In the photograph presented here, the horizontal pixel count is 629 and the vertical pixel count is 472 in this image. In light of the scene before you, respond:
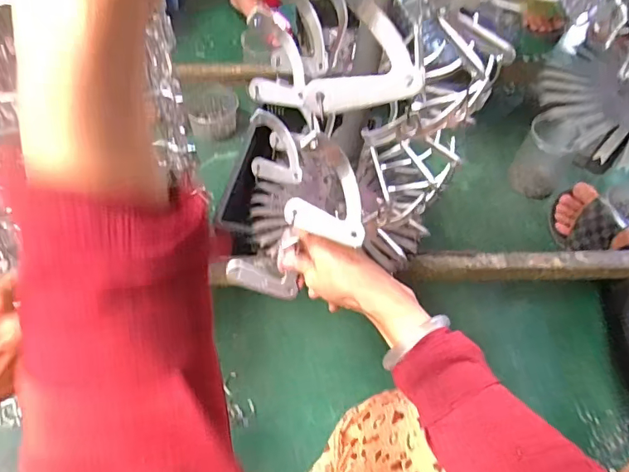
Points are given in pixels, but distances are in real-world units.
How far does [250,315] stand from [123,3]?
2.270 ft

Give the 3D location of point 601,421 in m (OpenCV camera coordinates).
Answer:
(0.430, 0.281, 0.752)

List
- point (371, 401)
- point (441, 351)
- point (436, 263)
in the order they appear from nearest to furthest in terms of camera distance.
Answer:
1. point (441, 351)
2. point (371, 401)
3. point (436, 263)

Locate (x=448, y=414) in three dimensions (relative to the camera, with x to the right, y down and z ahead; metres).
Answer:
(0.096, 0.129, 0.353)

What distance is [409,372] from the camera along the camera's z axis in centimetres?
37.3

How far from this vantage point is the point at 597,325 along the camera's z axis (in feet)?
2.779

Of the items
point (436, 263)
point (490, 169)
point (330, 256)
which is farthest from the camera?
point (490, 169)

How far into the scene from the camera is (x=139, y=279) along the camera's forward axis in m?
0.160

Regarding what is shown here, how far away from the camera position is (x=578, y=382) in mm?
786

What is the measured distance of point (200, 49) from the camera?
4.341ft

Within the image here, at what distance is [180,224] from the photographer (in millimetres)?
171

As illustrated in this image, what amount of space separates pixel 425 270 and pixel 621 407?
1.242 feet

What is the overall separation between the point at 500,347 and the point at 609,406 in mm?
173

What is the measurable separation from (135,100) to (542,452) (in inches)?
12.57

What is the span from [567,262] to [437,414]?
0.471m

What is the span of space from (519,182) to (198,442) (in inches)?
39.02

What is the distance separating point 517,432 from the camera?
0.330 m

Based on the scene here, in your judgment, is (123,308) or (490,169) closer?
(123,308)

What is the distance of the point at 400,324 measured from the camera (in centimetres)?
39.2

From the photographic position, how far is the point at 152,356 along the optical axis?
16.7 cm

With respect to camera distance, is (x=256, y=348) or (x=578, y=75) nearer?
(x=578, y=75)

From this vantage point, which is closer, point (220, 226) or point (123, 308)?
point (123, 308)

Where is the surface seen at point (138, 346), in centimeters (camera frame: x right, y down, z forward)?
(-6.0, 3.8, 16.3)
